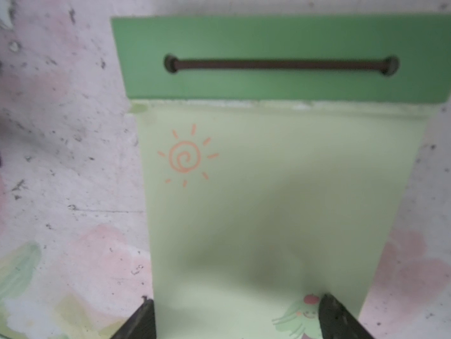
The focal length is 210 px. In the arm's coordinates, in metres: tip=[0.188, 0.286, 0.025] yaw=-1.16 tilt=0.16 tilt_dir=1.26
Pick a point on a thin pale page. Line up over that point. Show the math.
Thin pale page: at (275, 182)
Where the gripper would land: (237, 306)
Gap right in the image ≈ 0.013 m
Gap up in the image ≈ 0.057 m
Image right, in the arm's axes = (cos(yaw), sin(yaw)) = (cos(-1.16), sin(-1.16)) = (0.399, -0.917)
Image up, in the arm's axes = (-sin(yaw), cos(yaw)) = (0.917, 0.399)
Move = gap right · image right + gap up · image up = 0.013 · (0.399, -0.917) + 0.057 · (0.917, 0.399) = (0.057, 0.011) m
Goal = tip + move = (0.188, 0.286) + (0.057, 0.011) = (0.245, 0.297) m
Length of the move = √(0.057² + 0.011²) = 0.058 m
Lined up before moving (within 0.02 m)? 0.058 ≥ 0.02, so no
